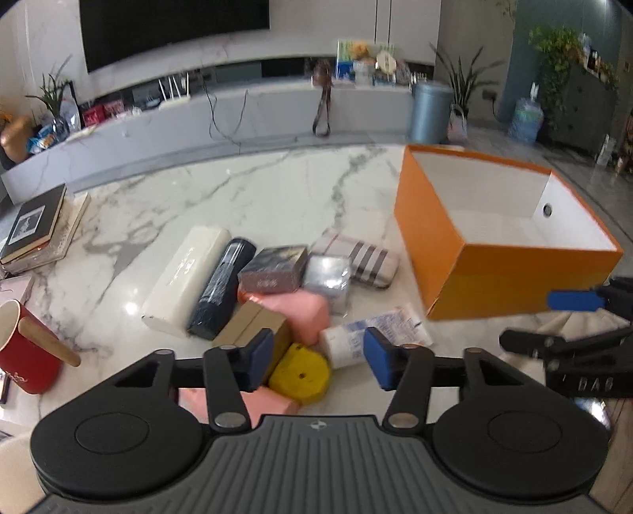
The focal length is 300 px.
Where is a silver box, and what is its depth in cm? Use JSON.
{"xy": [328, 276], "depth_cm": 30.2}
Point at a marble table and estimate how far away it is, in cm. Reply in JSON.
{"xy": [237, 185], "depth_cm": 51.4}
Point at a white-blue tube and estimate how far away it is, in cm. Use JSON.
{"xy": [351, 339], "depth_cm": 26.8}
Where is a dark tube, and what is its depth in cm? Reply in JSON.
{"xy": [222, 288], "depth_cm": 30.7}
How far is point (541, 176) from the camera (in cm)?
39.9
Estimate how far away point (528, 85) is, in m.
1.778
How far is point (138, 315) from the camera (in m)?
0.313
